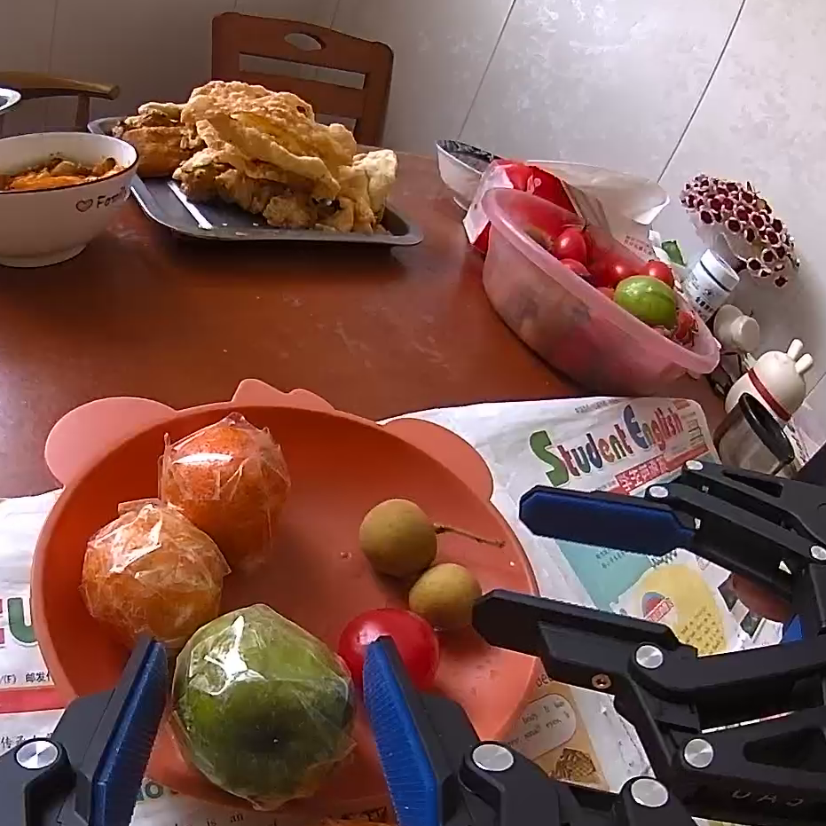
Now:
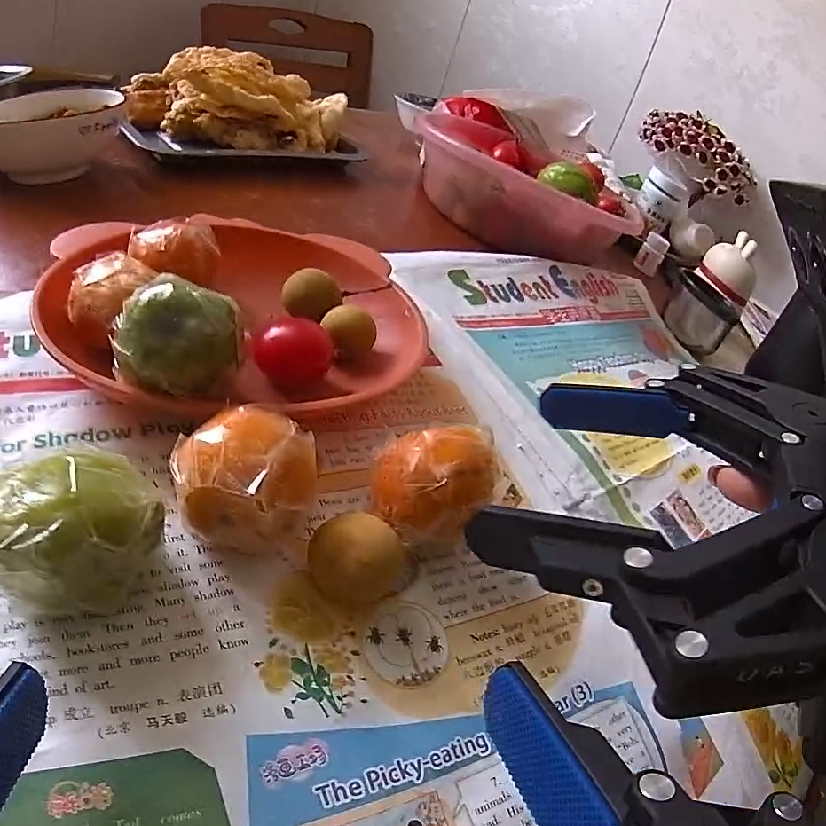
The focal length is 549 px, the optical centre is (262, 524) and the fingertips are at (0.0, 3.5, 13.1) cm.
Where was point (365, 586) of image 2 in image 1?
out of view
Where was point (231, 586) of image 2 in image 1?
out of view
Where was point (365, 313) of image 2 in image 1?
[470, 580]
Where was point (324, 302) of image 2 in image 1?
[417, 558]
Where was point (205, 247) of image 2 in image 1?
[274, 486]
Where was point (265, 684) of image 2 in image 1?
out of view
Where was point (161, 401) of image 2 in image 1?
[231, 798]
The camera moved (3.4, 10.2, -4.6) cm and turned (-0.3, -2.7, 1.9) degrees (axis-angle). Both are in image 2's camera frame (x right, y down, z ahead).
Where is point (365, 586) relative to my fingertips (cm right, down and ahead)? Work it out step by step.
Same point in image 1: out of view, so can't triangulate
Depth ≈ 14.5 cm
Right of the camera = (x - centre x) * depth / focal length = (365 - 262) * 14.5 / 549 = 2.7 cm
Down from the camera = (y - centre y) * depth / focal length = (586 - 524) * 14.5 / 549 = 1.6 cm
Offset = (right, down, depth) - fingertips = (2.7, 1.6, 14.5) - (0.0, 3.5, 13.1) = (2.7, -1.9, 1.4) cm
Between the fingers? no
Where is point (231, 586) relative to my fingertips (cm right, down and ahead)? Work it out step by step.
Same point in image 1: out of view, so can't triangulate
Depth ≈ 15.8 cm
Right of the camera = (x - centre x) * depth / focal length = (231 - 262) * 15.8 / 549 = -0.9 cm
Down from the camera = (y - centre y) * depth / focal length = (586 - 524) * 15.8 / 549 = 1.8 cm
Offset = (right, down, depth) - fingertips = (-0.9, 1.8, 15.8) - (0.0, 3.5, 13.1) = (-0.9, -1.7, 2.7) cm
Between the fingers? no
